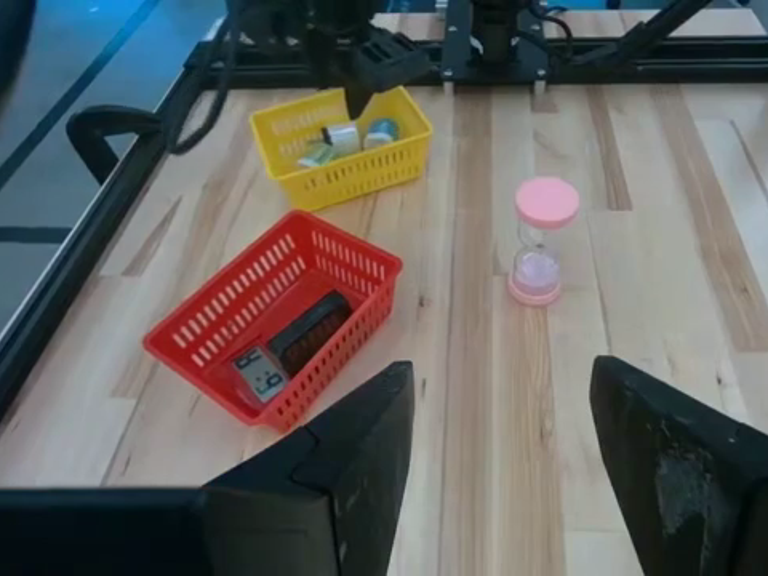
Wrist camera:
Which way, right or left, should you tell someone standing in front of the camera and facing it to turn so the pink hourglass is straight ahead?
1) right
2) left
2
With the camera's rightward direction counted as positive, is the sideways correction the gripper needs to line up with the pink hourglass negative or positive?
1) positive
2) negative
1
